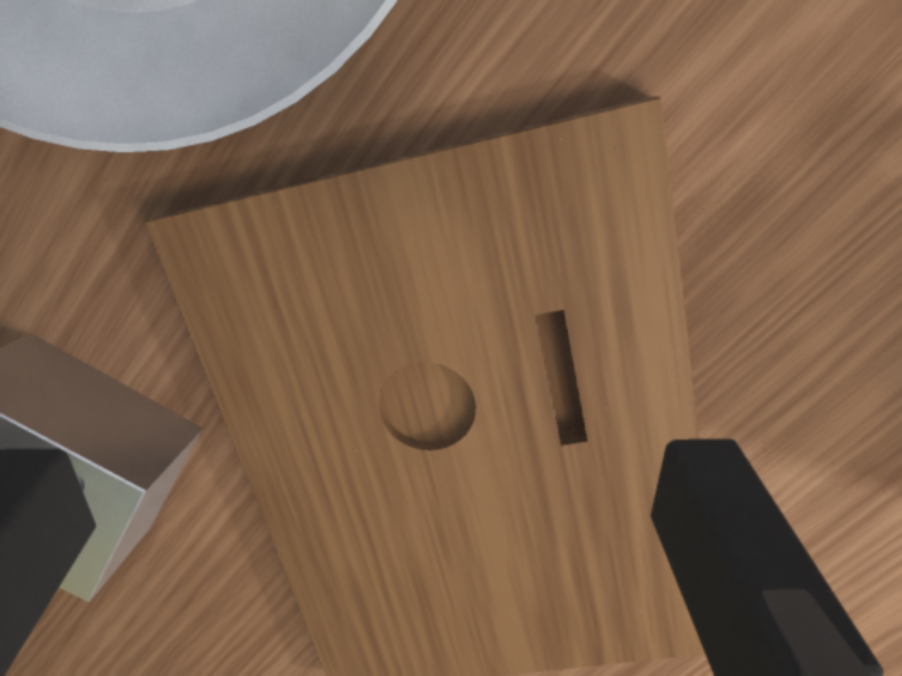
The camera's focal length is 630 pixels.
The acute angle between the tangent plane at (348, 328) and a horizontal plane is 0 deg.
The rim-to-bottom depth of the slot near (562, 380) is 1.0 centimetres.
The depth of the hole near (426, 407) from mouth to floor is 0.5 centimetres.
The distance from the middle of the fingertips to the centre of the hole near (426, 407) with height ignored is 3.5 centimetres.
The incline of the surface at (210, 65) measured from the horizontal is 24 deg.
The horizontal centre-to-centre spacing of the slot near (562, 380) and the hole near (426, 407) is 4.2 centimetres.
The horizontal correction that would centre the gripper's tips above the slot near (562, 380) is 4.4 centimetres.
